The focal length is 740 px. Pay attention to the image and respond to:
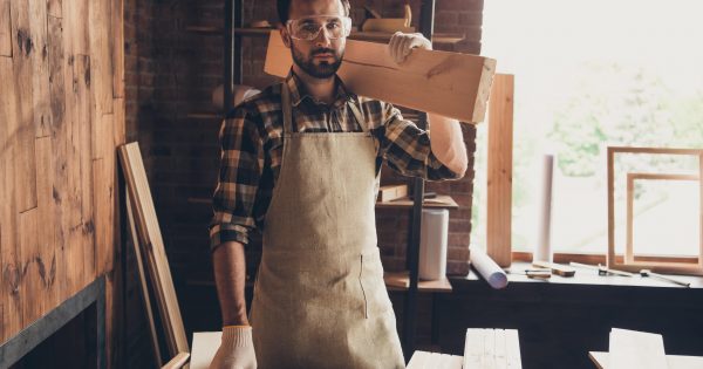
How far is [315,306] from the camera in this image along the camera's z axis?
1.99 metres

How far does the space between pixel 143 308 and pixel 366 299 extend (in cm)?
185

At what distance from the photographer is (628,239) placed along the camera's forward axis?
395cm

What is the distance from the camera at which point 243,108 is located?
1930mm

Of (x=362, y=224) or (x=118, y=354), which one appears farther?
(x=118, y=354)

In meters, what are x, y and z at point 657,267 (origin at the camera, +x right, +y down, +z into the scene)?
(1.65, 0.45, 3.97)

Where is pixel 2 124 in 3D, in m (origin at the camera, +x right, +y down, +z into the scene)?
(-1.00, -0.17, 2.13)

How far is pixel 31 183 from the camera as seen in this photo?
91.5 inches

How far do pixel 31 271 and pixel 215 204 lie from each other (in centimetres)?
84

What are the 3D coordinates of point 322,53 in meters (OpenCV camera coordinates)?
(-0.08, -0.34, 1.94)

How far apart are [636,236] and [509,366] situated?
2.62 metres

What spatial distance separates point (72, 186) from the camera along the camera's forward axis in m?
2.70

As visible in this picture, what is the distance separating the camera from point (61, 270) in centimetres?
261

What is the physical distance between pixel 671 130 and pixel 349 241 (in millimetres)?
2759

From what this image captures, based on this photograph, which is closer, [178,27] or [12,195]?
[12,195]

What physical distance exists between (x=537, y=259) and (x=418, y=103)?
8.30 ft

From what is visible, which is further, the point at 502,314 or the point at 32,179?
the point at 502,314

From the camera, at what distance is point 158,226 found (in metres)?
3.53

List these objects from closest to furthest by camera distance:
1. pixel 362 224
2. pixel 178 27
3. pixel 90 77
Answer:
1. pixel 362 224
2. pixel 90 77
3. pixel 178 27

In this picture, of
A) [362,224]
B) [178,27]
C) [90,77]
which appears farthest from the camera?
[178,27]

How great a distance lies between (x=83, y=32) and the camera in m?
2.78

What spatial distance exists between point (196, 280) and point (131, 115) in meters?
0.87

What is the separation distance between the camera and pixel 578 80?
4.10m
